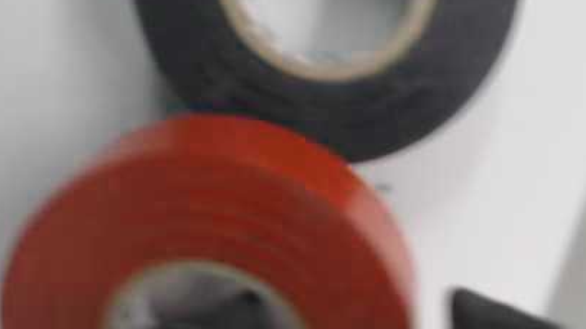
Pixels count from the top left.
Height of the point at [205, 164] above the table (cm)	4
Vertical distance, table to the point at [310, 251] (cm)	4
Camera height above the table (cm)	18
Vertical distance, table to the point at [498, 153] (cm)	0
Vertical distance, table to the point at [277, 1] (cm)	0
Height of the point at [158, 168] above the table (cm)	4
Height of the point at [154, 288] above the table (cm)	4
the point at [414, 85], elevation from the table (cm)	2
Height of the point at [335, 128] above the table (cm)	2
